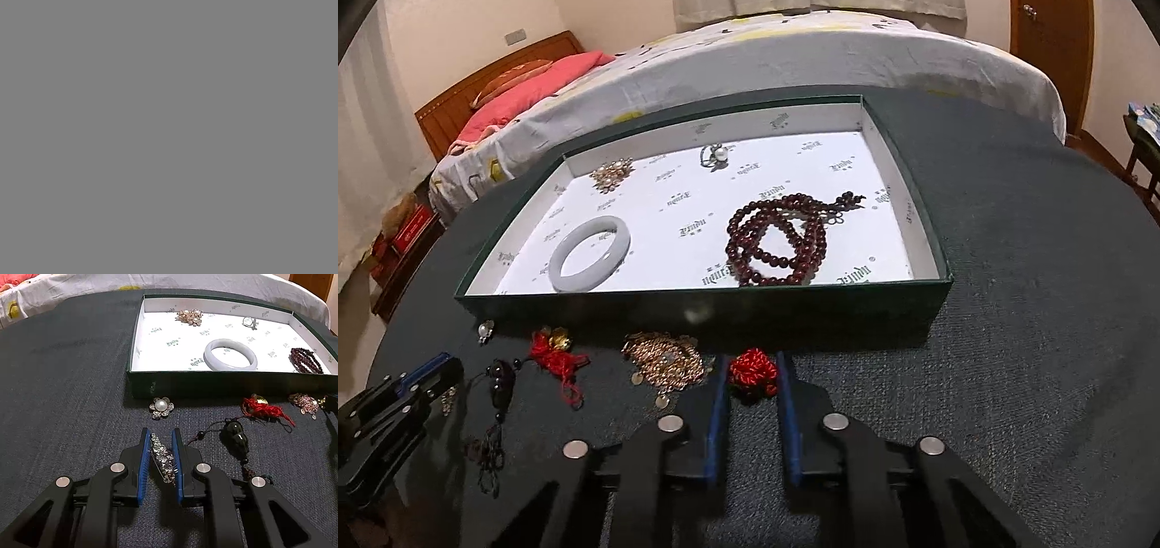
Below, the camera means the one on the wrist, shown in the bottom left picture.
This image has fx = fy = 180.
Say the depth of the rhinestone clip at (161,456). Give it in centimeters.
Around 12 cm.
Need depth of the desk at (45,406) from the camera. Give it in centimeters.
I'd estimate 16 cm.
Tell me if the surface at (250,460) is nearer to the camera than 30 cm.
yes
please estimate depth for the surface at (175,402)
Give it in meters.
About 0.17 m from the camera.
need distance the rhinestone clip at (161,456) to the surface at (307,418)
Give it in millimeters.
Just about 171 mm.
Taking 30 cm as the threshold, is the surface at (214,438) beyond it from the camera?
no
